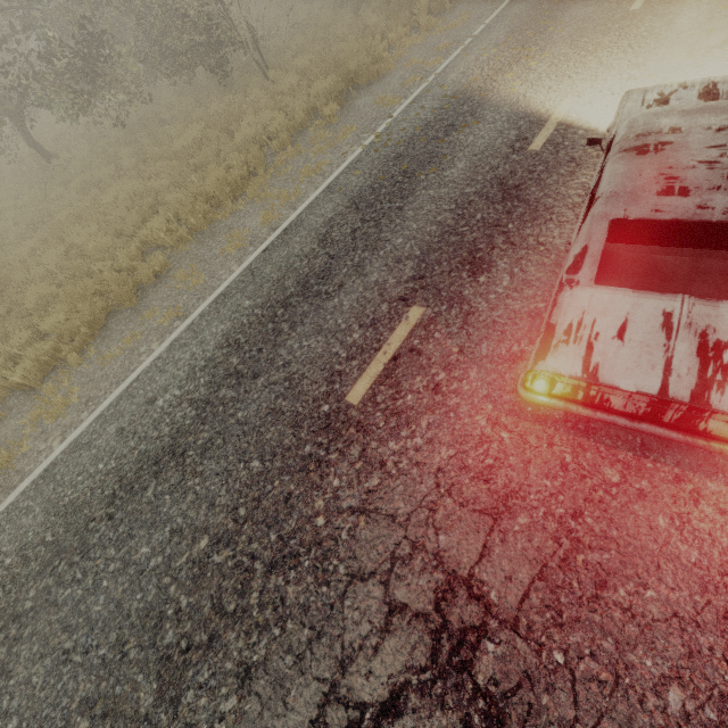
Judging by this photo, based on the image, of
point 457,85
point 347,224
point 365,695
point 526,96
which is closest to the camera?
point 365,695

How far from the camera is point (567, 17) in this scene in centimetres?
812

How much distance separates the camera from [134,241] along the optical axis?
862cm

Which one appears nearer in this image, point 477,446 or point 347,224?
point 477,446

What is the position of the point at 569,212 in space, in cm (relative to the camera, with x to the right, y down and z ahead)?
(267, -198, 474)

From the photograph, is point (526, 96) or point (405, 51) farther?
point (405, 51)

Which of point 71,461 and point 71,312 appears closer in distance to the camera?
point 71,461

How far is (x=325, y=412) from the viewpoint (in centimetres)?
409

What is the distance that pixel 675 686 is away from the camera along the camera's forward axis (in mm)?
2285

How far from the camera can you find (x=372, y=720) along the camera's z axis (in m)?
2.56

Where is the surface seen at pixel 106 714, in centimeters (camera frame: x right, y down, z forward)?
(-215, 293, 304)

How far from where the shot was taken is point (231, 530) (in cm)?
363

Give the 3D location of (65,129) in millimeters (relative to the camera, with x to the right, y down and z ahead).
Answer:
(-15189, -11948, 18516)

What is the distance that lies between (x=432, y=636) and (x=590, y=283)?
2997 millimetres

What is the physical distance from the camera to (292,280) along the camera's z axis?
18.8 ft

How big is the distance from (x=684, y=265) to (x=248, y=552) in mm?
4417

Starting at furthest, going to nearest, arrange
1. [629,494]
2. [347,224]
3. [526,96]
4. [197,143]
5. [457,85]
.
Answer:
1. [197,143]
2. [457,85]
3. [526,96]
4. [347,224]
5. [629,494]

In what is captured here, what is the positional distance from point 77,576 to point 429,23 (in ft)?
51.0

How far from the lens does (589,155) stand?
17.2ft

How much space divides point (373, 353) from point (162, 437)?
2930 millimetres

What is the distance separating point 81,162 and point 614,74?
17260 millimetres

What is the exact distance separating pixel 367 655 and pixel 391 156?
758cm

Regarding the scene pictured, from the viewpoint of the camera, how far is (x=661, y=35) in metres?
6.50
